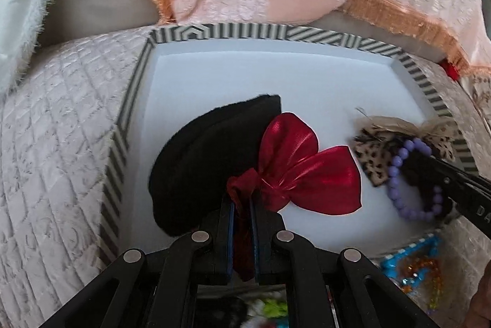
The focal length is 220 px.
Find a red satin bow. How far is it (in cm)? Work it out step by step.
Position in the image: (322, 182)
Opposite edges: (293, 202), (298, 118)
Size in the image = sqrt((298 - 293)**2 + (202 - 118)**2) = 84 px
Physical size ~ 5.1 cm
Distance from the camera = focal length * physical size / size in the image = 220 * 5.1 / 84 = 13.4 cm
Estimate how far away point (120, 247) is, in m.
0.104
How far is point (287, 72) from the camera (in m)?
0.213
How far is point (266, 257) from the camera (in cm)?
7.0
